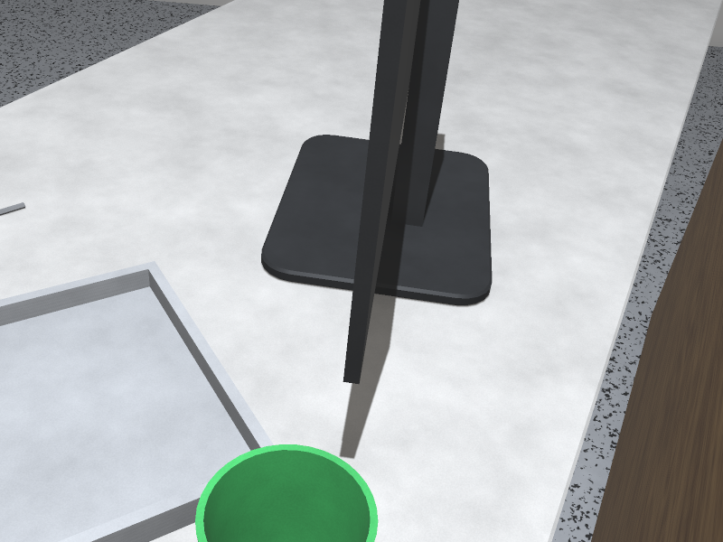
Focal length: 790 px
Between the monitor at (415,237) and the surface at (103,379), which is further from where the shot was taken? Tell me briefly.
The monitor at (415,237) is further.
Depth-wise, how much farther is the surface at (285,212) than the surface at (3,490)? Tell me briefly.
About 21.9 cm further away.
Based on this photo, what's the distance between the monitor at (415,237) and the surface at (275,155)? Tell me briefly.
I get 17.6 cm.
The surface at (275,155) — depth? Tell me briefly.
The camera is 71.0 cm from the surface at (275,155).
Tell me the distance from the viewpoint to the surface at (362,42). Tell me briefly.
It's about 95.6 cm away.
